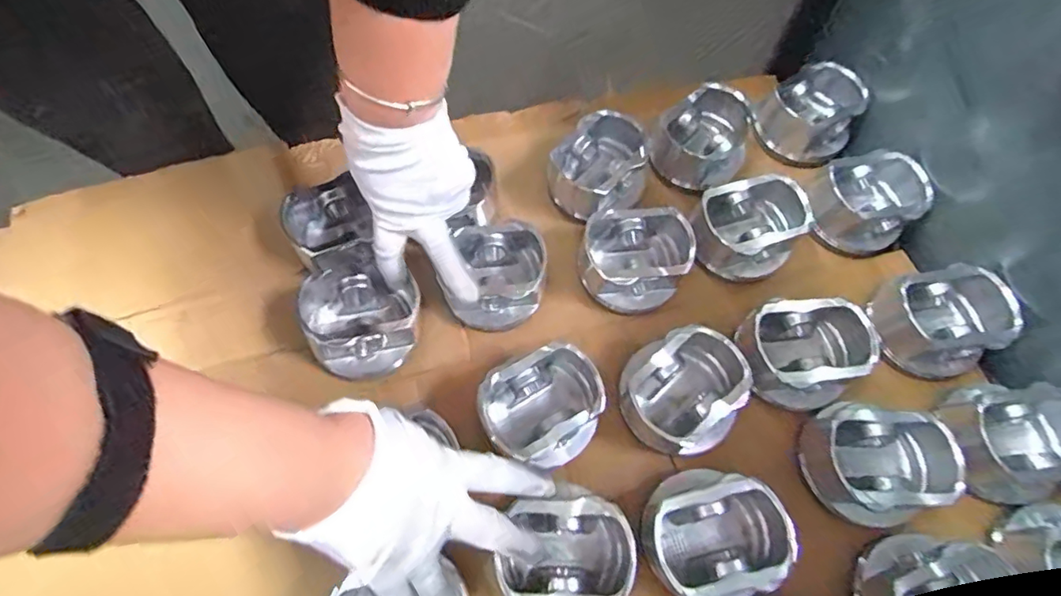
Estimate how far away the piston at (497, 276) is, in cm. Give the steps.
Edges: (491, 224), (491, 332)
True size ≈ 9.7 cm
Size in the image = 332 - 224 = 108 px
Focal length ≈ 540 px
Distance = focal length * true size / size in the image = 540 * 9.7 / 108 = 48.5 cm
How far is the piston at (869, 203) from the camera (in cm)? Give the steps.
Edges: (805, 190), (934, 190)
True size ≈ 12.1 cm
Size in the image = 934 - 805 = 129 px
Distance = focal length * true size / size in the image = 540 * 12.1 / 129 = 50.7 cm
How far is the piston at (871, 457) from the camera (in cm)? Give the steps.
Edges: (798, 464), (966, 464)
True size ≈ 13.1 cm
Size in the image = 966 - 798 = 168 px
Distance = focal length * true size / size in the image = 540 * 13.1 / 168 = 42.1 cm
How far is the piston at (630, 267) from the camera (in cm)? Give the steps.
Edges: (578, 259), (695, 259)
True size ≈ 10.5 cm
Size in the image = 695 - 578 = 117 px
Distance = focal length * true size / size in the image = 540 * 10.5 / 117 = 48.5 cm
